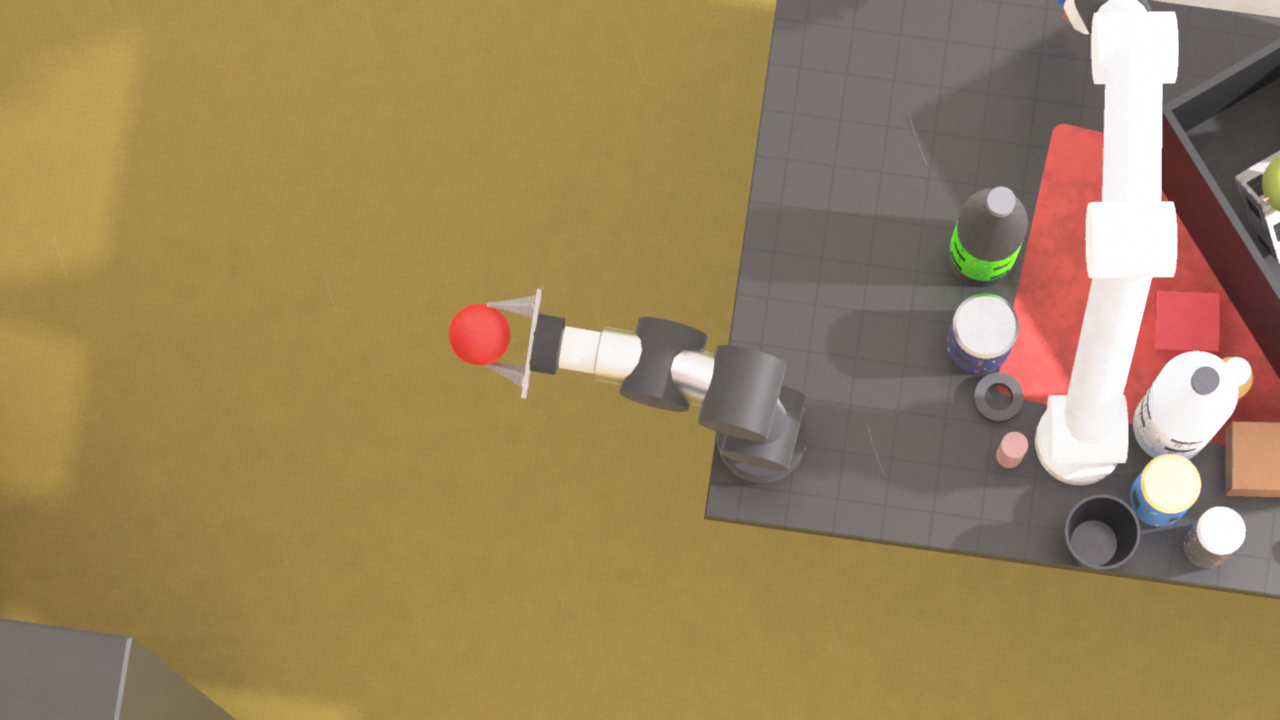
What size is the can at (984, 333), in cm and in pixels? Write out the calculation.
True size ≈ 7.2 cm
Edges: (953, 320), (1012, 346)
Size in the image = √((1012 - 953)² + (346 - 320)²) = 64 px
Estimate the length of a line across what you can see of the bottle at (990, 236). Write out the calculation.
True size ≈ 7.4 cm
Edges: (956, 225), (1019, 246)
Size in the image = √((1019 - 956)² + (246 - 225)²) = 66 px
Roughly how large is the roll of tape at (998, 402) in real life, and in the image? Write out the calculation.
True size ≈ 5.6 cm
Edges: (998, 373), (998, 422)
Size in the image = 422 - 373 = 49 px
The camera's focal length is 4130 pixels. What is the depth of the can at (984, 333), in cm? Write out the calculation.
Depth = focal length × true size / size in the image = 4130 × 7.2 / 64 = 464.6 cm
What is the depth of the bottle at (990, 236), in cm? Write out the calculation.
Depth = focal length × true size / size in the image = 4130 × 7.4 / 66 = 463.1 cm
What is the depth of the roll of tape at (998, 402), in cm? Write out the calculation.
Depth = focal length × true size / size in the image = 4130 × 5.6 / 49 = 472.0 cm
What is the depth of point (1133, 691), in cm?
526.1
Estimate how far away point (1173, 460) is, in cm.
457.1
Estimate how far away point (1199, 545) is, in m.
4.563
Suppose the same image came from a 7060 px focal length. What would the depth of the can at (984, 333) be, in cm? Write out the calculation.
Depth = focal length × true size / size in the image = 7060 × 7.2 / 64 = 794.2 cm
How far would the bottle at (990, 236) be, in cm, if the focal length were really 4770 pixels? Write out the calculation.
Depth = focal length × true size / size in the image = 4770 × 7.4 / 66 = 534.8 cm
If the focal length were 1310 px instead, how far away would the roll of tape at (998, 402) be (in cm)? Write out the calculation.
Depth = focal length × true size / size in the image = 1310 × 5.6 / 49 = 149.7 cm
